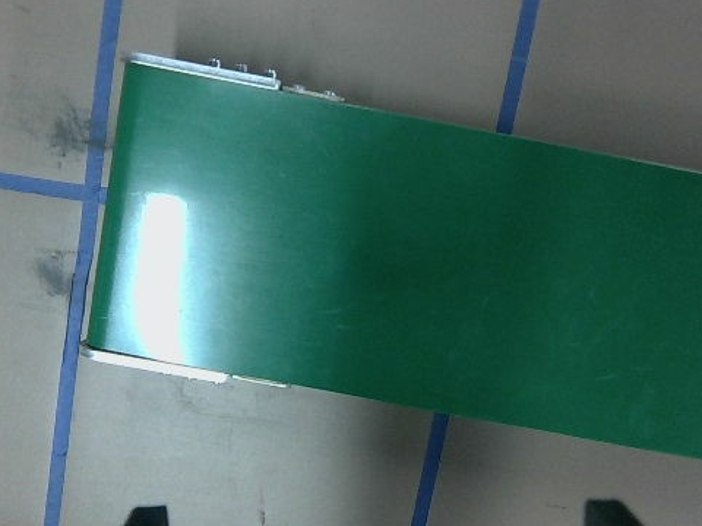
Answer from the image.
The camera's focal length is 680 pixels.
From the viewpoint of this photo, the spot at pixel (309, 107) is 0.343 m away.
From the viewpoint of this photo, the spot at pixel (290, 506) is 0.443 m away.
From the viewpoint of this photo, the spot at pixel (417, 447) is 0.440 m away.
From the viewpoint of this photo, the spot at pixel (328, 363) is 0.359 m away.
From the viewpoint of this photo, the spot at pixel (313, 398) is 0.433 m away.
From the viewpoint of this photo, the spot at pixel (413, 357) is 0.360 m away.
